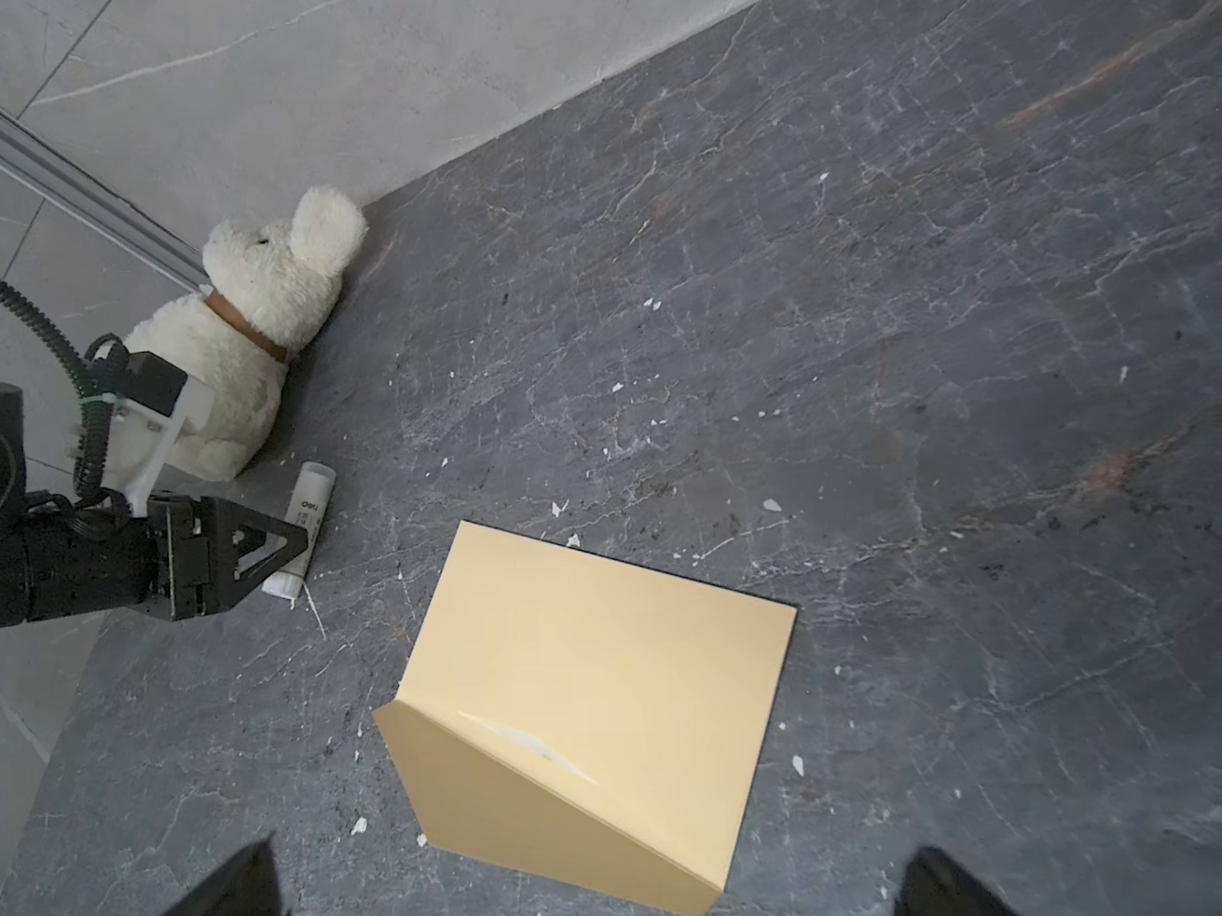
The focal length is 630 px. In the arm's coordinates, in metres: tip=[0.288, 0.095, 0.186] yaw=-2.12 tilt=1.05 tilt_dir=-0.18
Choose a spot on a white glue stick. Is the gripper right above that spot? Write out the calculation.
White glue stick: at (311, 494)
Going straight down, the gripper lands at: (839, 862)
Offset right in the picture ≈ -0.343 m
Offset up in the picture ≈ 0.235 m
Picture right, in the arm's axes = (cos(yaw), sin(yaw)) = (cos(-2.12), sin(-2.12)) = (-0.522, -0.853)
Picture up, in the arm's axes = (-sin(yaw), cos(yaw)) = (0.853, -0.522)
Move = offset right · picture right + offset up · picture up = -0.343 · (-0.522, -0.853) + 0.235 · (0.853, -0.522) = (0.380, 0.170) m
New position = tip + move = (0.288, 0.095) + (0.380, 0.170) = (0.668, 0.265) m
Length of the move = √(0.380² + 0.170²) = 0.416 m
Lined up (within 0.02 m)? 0.416 ≥ 0.02, so no
